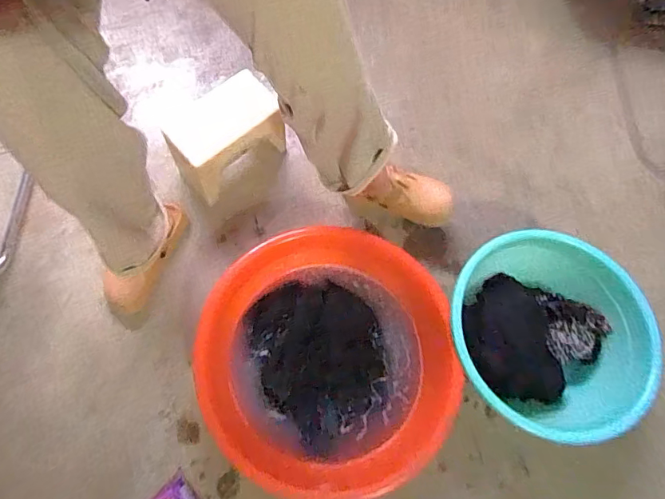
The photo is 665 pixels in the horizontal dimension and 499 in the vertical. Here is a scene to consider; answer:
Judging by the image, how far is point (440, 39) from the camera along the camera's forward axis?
1343 mm

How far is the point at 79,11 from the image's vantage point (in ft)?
1.60

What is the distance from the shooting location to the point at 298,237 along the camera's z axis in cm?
96.2

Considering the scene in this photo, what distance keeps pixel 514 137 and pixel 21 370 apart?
4.059 ft

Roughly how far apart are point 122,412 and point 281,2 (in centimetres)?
80.7

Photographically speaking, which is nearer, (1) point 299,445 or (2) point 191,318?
(1) point 299,445

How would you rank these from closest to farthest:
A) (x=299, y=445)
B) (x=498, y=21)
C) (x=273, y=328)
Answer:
(x=299, y=445), (x=273, y=328), (x=498, y=21)

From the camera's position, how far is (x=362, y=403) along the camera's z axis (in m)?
0.92

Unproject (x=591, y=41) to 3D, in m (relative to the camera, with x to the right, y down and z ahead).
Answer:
(0.701, -0.565, 1.324)

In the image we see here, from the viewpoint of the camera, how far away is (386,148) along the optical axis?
34.38 inches

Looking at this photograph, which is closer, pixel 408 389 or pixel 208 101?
pixel 408 389

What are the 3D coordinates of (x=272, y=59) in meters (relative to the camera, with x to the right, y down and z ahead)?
(-0.076, -0.238, 0.587)

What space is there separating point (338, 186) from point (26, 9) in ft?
1.88

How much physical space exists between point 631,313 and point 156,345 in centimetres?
90.9

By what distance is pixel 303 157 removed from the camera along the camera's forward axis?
3.765ft

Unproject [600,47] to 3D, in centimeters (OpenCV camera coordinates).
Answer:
(72.4, -54.7, 132.0)

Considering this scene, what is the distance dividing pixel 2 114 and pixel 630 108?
1.36 meters

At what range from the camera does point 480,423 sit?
974 mm

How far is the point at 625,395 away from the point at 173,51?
1.26m

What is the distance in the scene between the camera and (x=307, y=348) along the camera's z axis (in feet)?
3.13

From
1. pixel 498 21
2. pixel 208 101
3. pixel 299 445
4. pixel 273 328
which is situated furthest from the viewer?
pixel 498 21

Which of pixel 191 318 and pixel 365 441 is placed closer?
pixel 365 441

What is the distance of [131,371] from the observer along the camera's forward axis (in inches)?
37.83
